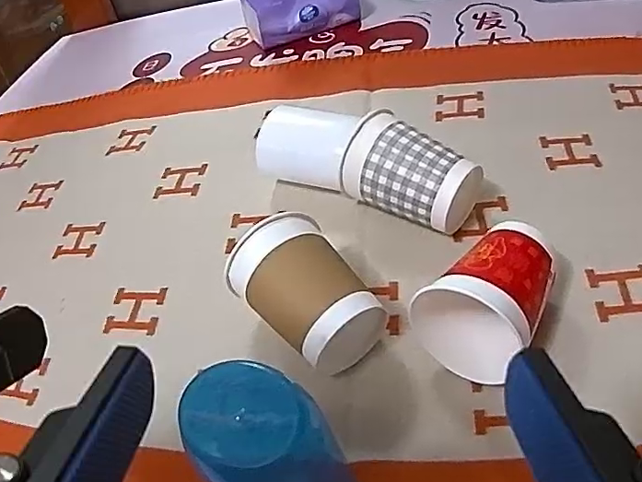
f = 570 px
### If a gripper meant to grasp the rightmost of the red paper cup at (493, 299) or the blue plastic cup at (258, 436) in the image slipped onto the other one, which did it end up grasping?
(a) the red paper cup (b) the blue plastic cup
b

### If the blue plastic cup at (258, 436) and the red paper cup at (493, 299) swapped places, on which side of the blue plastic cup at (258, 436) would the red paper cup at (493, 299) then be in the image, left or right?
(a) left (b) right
a

